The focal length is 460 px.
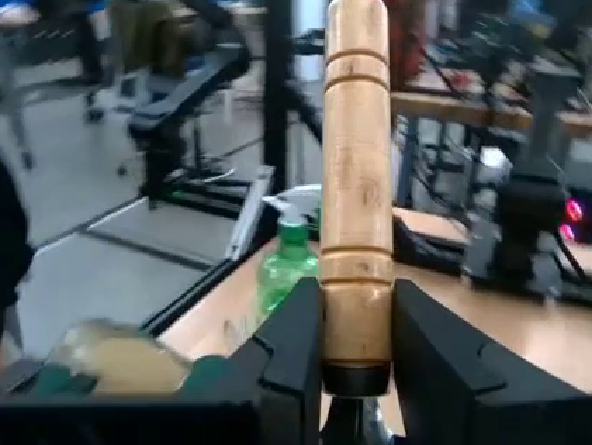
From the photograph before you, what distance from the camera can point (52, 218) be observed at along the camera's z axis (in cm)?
262.7

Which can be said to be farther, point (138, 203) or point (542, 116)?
point (138, 203)

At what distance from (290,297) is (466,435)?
0.043 meters

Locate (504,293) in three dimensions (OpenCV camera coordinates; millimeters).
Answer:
(278, 95, 596)

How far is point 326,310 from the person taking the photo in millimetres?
99

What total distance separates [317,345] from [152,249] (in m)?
2.379

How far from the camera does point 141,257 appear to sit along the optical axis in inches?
89.85

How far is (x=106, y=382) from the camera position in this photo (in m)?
0.295

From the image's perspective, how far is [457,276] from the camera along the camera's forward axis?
24.79 inches

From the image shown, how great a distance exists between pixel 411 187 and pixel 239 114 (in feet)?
9.400

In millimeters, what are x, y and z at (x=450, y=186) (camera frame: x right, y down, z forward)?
(1029, -238, 2993)

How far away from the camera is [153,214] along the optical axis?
106.96 inches

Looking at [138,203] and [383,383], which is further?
[138,203]

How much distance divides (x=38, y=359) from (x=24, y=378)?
0.021m

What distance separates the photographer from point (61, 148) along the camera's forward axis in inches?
149.65

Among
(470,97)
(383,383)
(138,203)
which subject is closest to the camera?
(383,383)

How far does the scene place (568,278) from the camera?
1.960 feet

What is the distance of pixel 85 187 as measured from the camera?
3045mm

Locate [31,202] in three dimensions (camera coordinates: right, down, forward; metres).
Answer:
(-1.593, -0.123, 2.816)

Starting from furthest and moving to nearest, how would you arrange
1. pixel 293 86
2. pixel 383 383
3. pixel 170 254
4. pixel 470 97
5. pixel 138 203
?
pixel 138 203 → pixel 170 254 → pixel 470 97 → pixel 293 86 → pixel 383 383

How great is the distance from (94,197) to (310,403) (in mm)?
3105

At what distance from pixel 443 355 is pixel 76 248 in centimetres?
253.6

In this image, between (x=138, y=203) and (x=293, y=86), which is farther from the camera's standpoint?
(x=138, y=203)
